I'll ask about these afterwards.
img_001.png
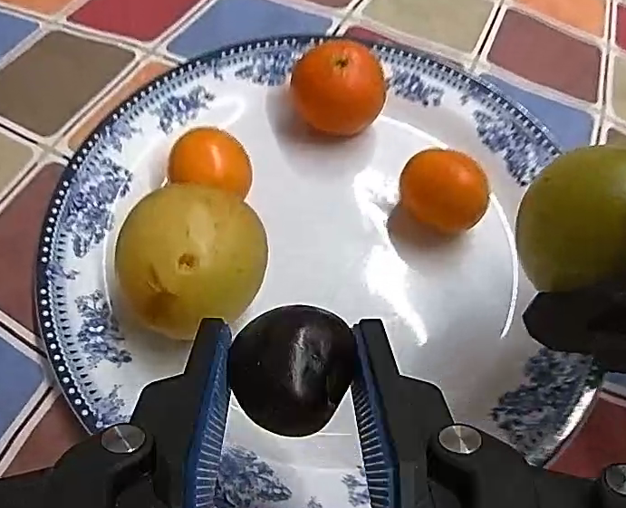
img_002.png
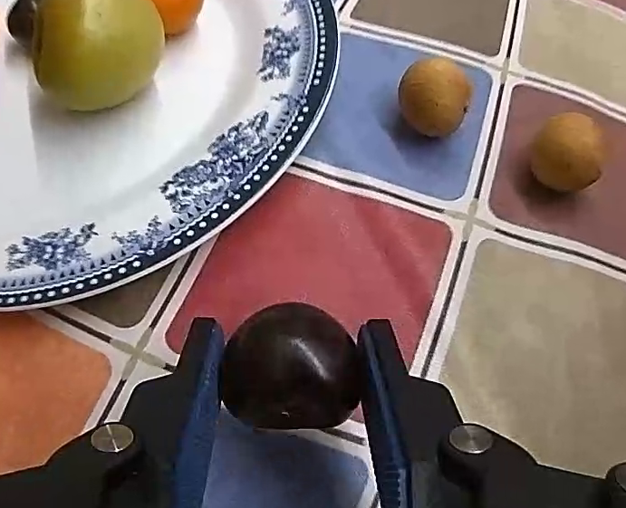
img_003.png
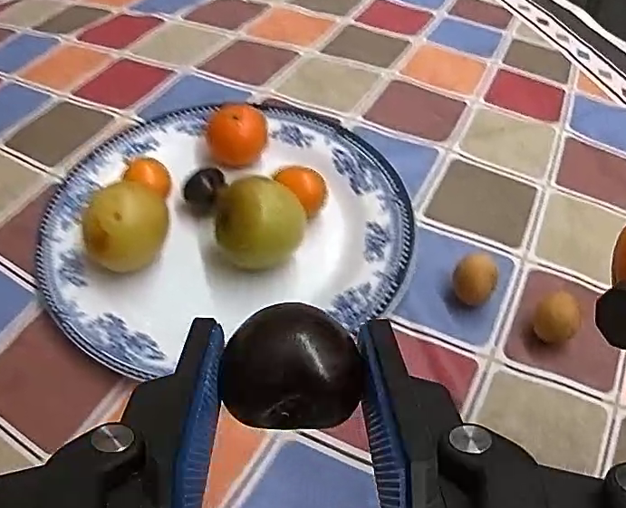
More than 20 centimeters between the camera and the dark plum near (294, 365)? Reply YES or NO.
NO
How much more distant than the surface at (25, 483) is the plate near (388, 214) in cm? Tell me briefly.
Around 25.0 centimeters deeper.
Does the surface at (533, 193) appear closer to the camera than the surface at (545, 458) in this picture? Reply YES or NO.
NO
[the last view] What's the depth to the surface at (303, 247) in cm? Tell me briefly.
31.6 centimeters, roughly.
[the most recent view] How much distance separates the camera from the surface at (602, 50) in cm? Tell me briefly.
That's 51.1 centimeters.
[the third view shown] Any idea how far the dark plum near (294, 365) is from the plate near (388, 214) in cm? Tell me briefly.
~22.7 centimeters
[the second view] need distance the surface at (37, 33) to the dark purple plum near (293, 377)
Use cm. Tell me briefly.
They're about 14.1 centimeters apart.
